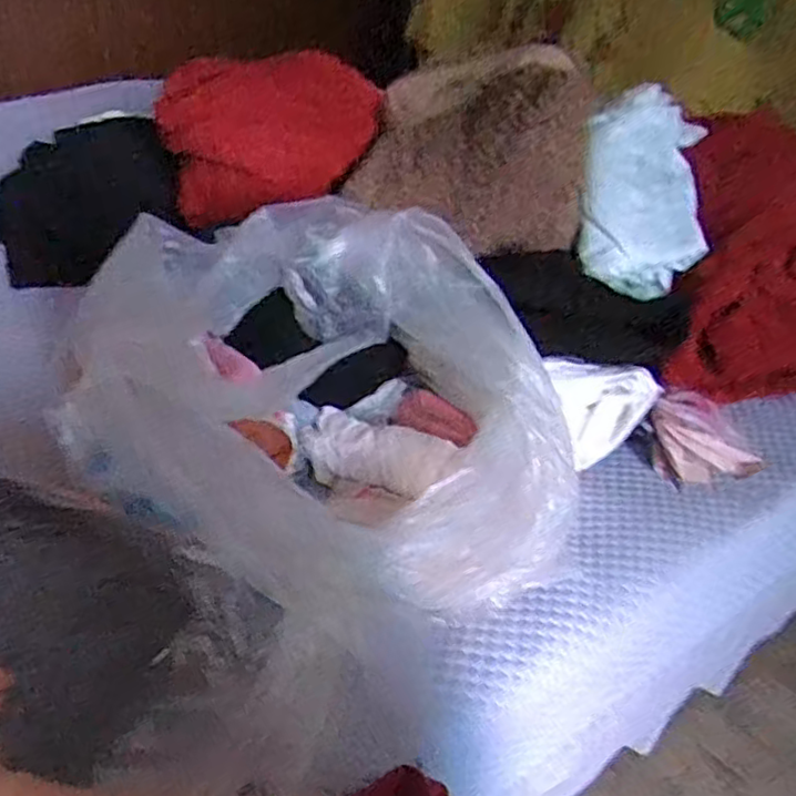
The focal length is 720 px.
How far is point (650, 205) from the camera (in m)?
0.804
